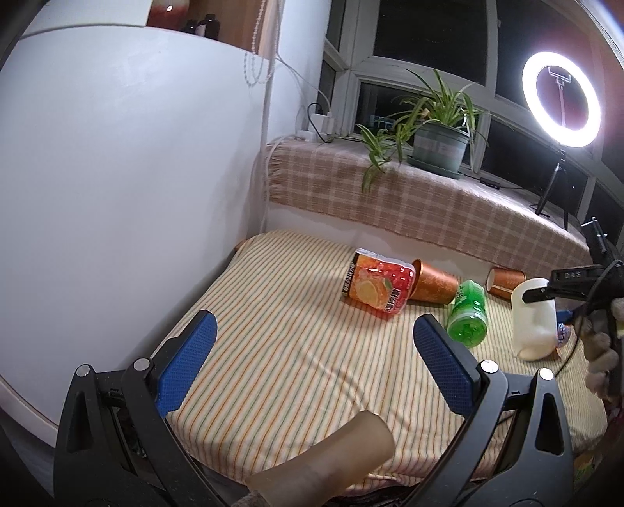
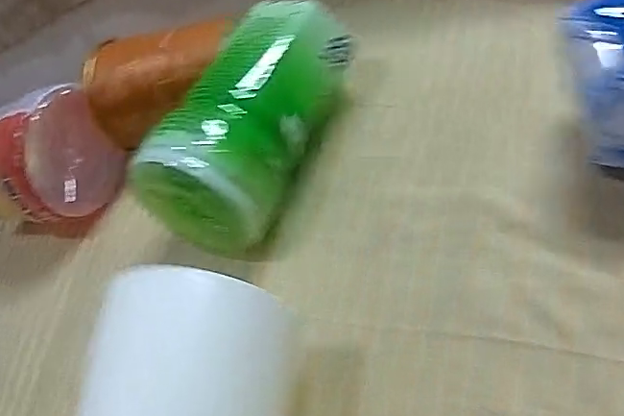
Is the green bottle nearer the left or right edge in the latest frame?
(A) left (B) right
A
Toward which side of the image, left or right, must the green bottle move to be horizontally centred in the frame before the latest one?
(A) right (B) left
B
